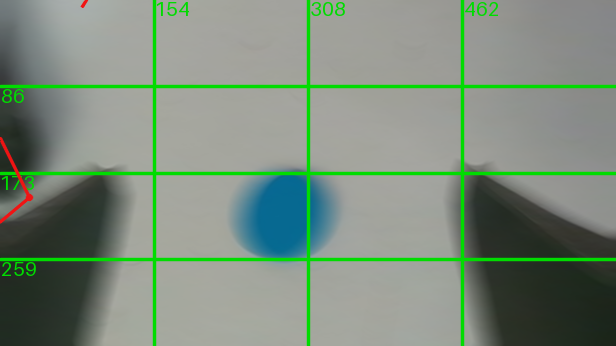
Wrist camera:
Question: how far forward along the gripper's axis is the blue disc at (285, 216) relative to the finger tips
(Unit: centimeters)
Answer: 9.0

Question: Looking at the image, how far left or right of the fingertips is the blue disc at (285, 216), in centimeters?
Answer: left: 0.2

